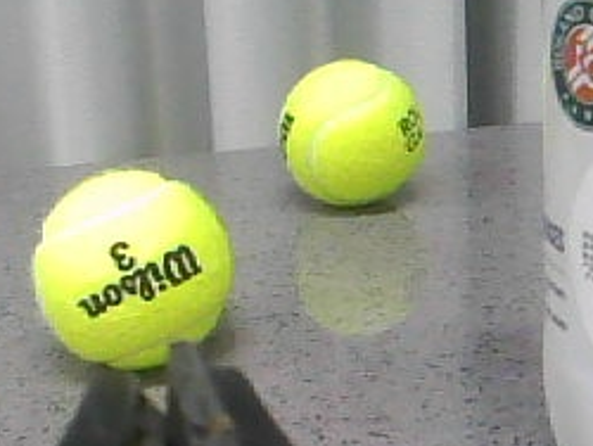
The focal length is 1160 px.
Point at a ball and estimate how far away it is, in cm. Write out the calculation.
Location: (136, 252)
Endpoints: (40, 241), (226, 298)
Apparent size = √((226 − 40)² + (298 − 241)²) = 195 px
Real size ≈ 6.4 cm
Distance = focal length × real size / apparent size = 1160 × 6.4 / 195 = 38.1 cm
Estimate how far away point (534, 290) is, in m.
0.433
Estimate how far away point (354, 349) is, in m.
0.398
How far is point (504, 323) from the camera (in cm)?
40.8
